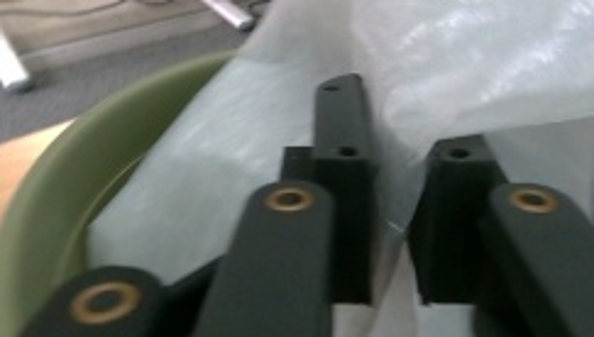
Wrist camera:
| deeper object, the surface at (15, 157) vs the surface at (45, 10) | The surface at (45, 10). |
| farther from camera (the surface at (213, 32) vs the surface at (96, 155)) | The surface at (213, 32). |
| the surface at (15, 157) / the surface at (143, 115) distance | 30.5 centimeters. |
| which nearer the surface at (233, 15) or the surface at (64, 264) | The surface at (64, 264). |
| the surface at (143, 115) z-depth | 23.4 centimeters. |
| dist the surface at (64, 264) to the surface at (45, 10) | 203.9 centimeters. |
